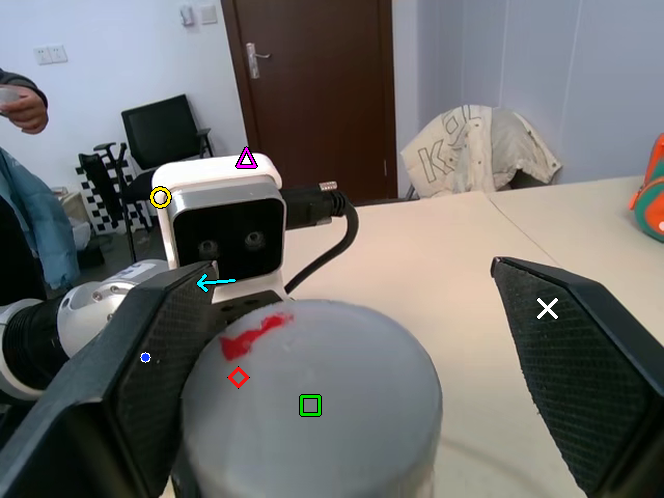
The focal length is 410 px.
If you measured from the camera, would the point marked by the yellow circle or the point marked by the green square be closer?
the point marked by the green square
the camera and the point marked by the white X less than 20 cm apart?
yes
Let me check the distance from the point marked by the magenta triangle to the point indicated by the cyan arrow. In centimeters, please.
roughly 9.0 cm
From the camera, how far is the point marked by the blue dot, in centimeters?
roughly 6.1 cm
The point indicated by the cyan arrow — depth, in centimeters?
roughly 8.1 cm
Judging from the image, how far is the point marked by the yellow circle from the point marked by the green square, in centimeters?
roughly 10.2 cm
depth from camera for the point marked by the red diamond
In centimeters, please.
roughly 7.7 cm
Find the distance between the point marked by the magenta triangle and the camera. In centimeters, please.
roughly 16.0 cm
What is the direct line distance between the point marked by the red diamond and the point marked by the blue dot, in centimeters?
roughly 2.1 cm
